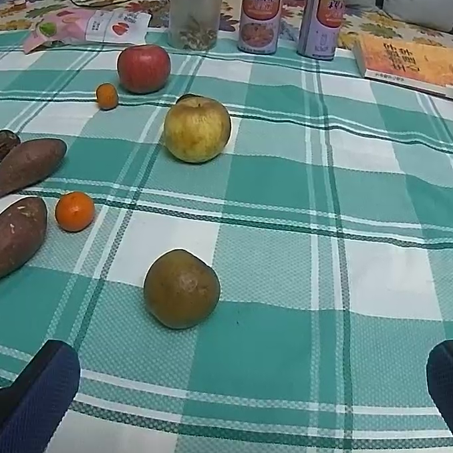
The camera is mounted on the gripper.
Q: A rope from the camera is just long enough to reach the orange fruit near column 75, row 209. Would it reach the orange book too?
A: no
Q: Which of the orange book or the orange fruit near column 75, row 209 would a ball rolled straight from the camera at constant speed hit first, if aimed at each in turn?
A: the orange fruit
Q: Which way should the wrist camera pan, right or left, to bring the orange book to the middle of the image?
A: right
